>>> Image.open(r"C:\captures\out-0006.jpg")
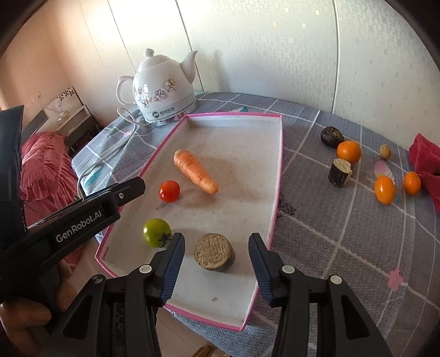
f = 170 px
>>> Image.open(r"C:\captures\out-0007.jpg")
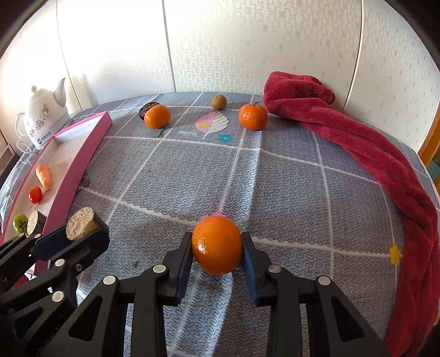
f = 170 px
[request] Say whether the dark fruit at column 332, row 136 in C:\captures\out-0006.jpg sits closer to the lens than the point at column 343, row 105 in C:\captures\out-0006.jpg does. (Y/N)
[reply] Y.
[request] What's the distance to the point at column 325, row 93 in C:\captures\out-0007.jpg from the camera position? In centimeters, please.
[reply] Roughly 19.1 centimetres.
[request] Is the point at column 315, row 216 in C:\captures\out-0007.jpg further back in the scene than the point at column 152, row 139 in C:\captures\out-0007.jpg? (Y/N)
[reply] N.
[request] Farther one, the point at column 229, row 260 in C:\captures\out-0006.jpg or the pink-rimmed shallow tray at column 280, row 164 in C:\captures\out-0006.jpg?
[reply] The pink-rimmed shallow tray at column 280, row 164 in C:\captures\out-0006.jpg.
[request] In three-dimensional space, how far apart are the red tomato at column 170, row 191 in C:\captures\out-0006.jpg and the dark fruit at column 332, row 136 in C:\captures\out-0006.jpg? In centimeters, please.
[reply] Roughly 25.3 centimetres.
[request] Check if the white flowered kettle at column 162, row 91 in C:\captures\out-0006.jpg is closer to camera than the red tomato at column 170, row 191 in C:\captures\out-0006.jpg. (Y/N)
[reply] N.
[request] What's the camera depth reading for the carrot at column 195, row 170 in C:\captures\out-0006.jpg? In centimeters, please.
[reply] Roughly 21.4 centimetres.
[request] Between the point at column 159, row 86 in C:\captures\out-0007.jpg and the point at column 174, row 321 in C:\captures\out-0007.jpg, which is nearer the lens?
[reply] The point at column 174, row 321 in C:\captures\out-0007.jpg.
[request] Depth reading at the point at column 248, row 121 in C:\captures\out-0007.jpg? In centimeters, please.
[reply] Roughly 20.0 centimetres.
